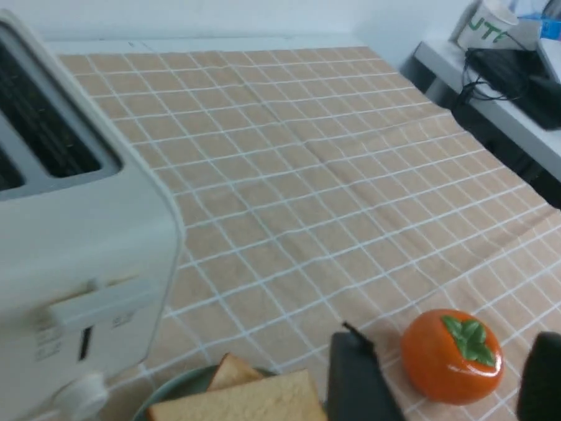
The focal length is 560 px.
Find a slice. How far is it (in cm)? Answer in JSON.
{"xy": [235, 372], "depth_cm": 38.8}
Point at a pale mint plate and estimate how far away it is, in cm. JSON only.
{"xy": [191, 383], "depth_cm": 39.8}
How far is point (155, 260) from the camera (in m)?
0.292
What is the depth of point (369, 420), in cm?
8.0
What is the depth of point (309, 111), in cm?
75.6
